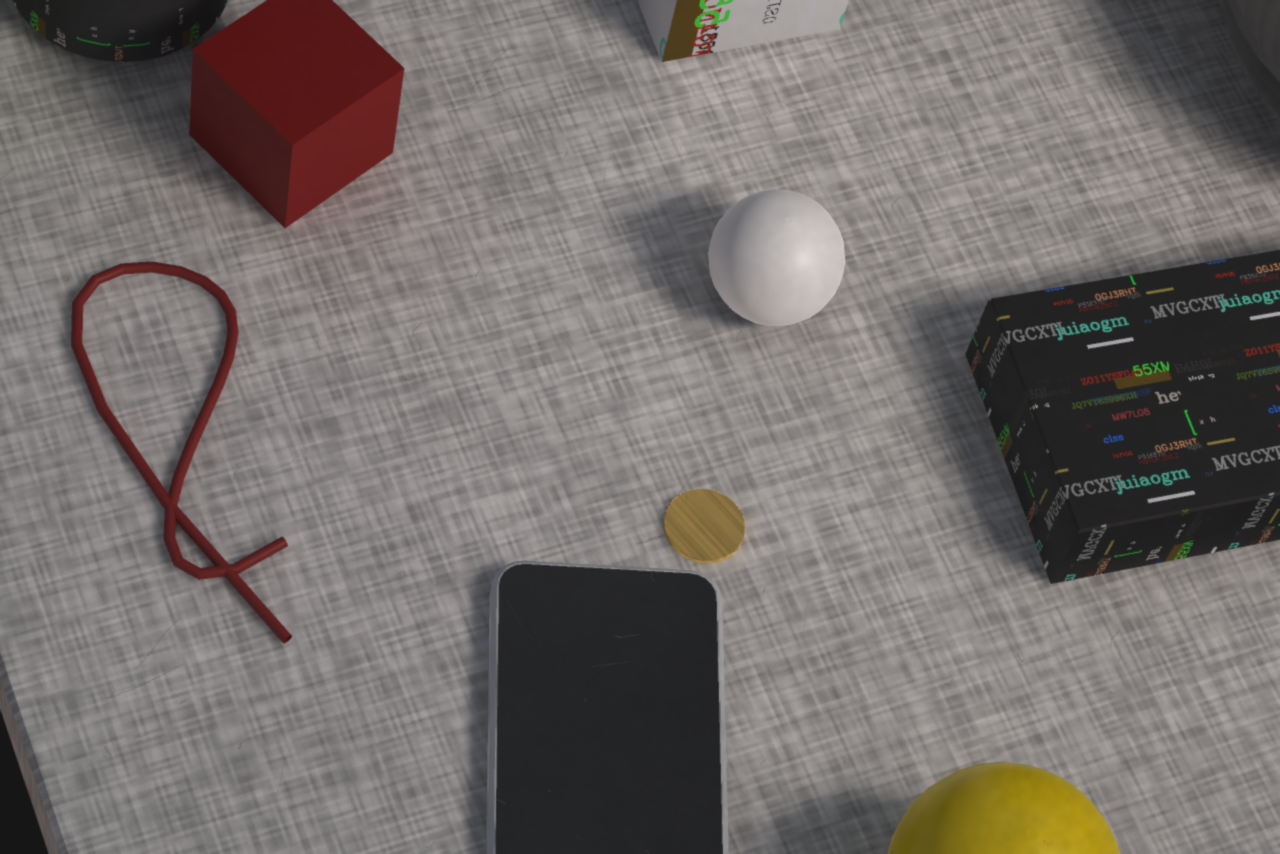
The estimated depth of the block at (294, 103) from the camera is 103 cm.
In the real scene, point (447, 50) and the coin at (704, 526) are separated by 19 cm, point to point.
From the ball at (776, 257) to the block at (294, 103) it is 15 cm.
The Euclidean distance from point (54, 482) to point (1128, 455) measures 32 cm.
